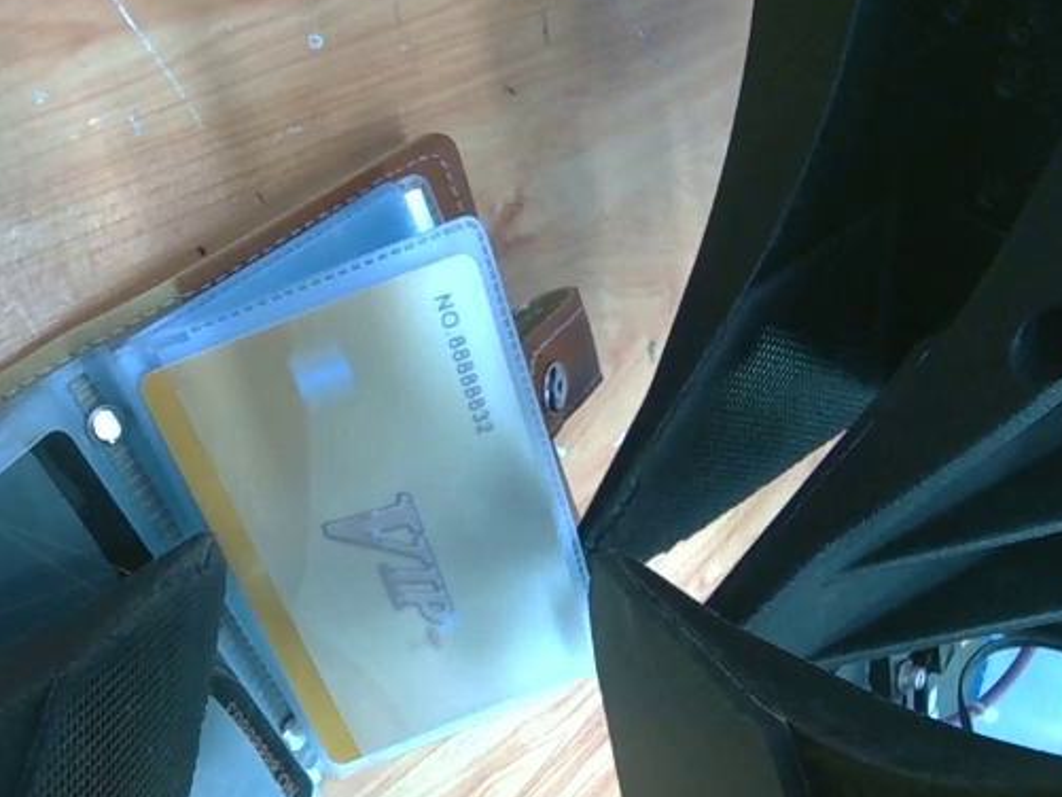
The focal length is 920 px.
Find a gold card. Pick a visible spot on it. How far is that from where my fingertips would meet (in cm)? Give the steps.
Where the fingertips would meet: pixel (399, 564), depth ≈ 14.9 cm
Gold card: pixel (352, 429), depth ≈ 13.9 cm
Forward = object depth - fingertip depth = 13.9 - 14.9 = -1.0 cm
Right of the fingertips ≈ -0.7 cm
Down from the fingertips ≈ -2.2 cm
Total distance = sqrt(forward^2 + right^2 + down^2) = sqrt((-1.0)^2 + (-0.7)^2 + (-2.2)^2) = 2.5 cm
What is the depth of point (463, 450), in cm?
14.2
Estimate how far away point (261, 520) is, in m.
0.143
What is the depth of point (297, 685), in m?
0.154
